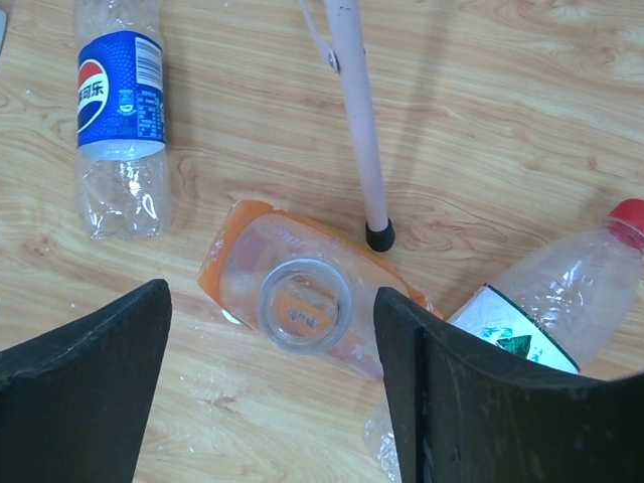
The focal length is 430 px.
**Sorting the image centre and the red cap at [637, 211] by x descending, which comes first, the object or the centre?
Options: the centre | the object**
the object

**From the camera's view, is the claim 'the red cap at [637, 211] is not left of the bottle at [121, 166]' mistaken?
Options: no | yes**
no

